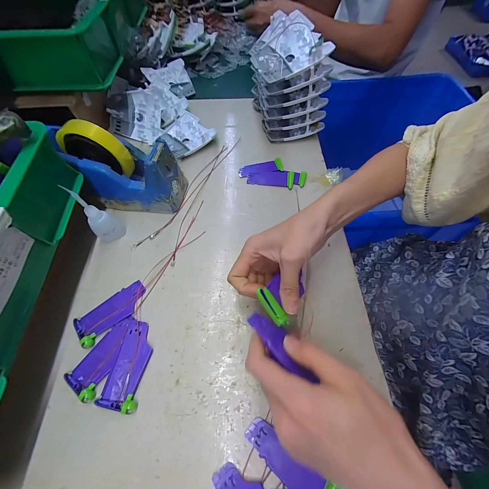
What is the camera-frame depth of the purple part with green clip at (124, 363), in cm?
26.0
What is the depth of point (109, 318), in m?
0.285
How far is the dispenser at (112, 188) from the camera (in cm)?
34.0
